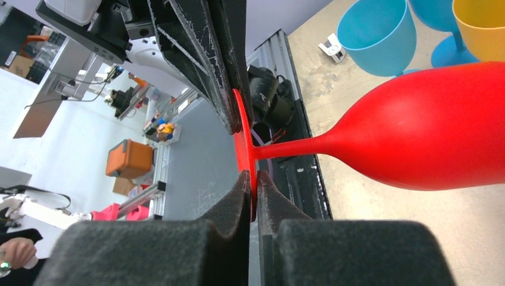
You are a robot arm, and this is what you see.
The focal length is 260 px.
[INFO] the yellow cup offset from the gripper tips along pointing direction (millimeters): 192
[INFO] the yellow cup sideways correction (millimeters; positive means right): 232
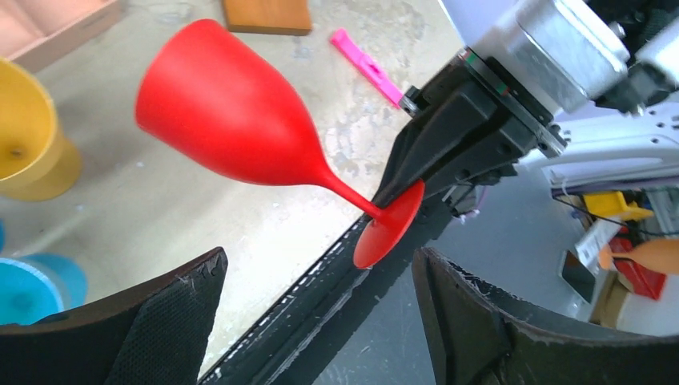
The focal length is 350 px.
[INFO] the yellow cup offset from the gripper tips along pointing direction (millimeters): 86
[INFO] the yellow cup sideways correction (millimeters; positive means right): -193
